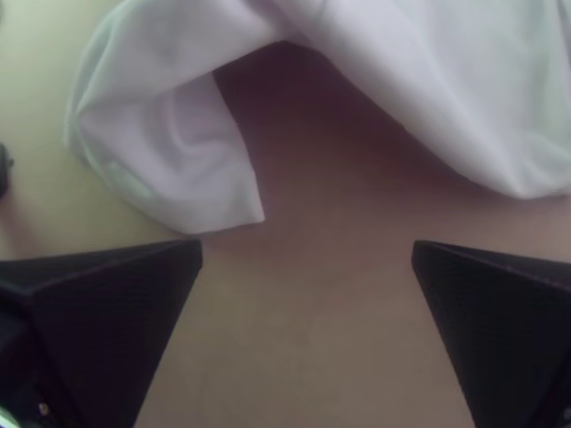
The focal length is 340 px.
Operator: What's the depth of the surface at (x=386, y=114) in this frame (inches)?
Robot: Approx. 7.1 inches.
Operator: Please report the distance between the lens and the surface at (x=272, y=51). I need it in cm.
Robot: Approx. 19.0 centimetres.
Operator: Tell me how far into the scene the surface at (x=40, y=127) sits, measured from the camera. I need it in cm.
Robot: Approx. 19.9 centimetres.
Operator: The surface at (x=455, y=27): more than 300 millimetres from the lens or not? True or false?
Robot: False.
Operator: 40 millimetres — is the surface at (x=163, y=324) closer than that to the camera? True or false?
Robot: False.
